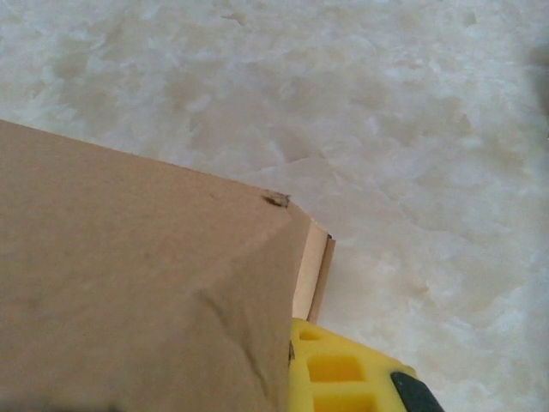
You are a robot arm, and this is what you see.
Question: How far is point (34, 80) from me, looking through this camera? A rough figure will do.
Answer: about 35 cm

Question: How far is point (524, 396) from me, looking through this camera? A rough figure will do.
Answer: about 21 cm

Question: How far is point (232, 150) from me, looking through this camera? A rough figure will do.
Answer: about 29 cm

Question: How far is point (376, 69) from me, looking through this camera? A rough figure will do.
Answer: about 31 cm

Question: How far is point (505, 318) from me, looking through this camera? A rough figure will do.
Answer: about 23 cm

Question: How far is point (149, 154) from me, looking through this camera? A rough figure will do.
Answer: about 30 cm

